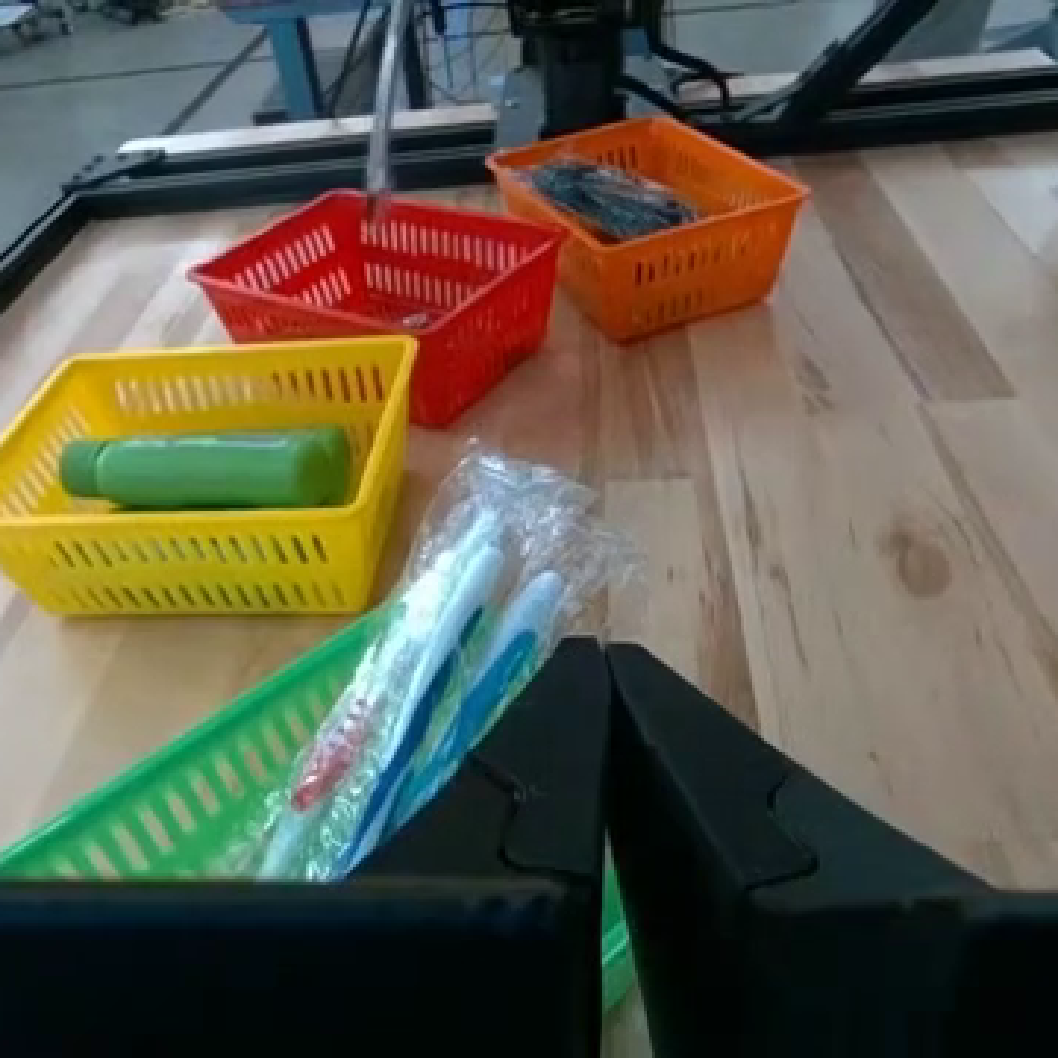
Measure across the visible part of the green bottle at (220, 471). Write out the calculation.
Actual span ≈ 10.7 cm
Edge pixels: (63, 479), (348, 466)
Apparent span = √((348 - 63)² + (479 - 466)²) = 285 px
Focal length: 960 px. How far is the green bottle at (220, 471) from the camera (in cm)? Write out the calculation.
Distance from the camera = focal length · actual span / apparent span = 960 · 10.7 / 285 = 36.0 cm
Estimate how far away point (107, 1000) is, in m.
0.035
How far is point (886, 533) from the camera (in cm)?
34.8
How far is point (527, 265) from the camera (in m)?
0.430
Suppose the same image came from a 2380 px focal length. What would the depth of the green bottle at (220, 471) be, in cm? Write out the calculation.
Distance from the camera = focal length · actual span / apparent span = 2380 · 10.7 / 285 = 89.4 cm
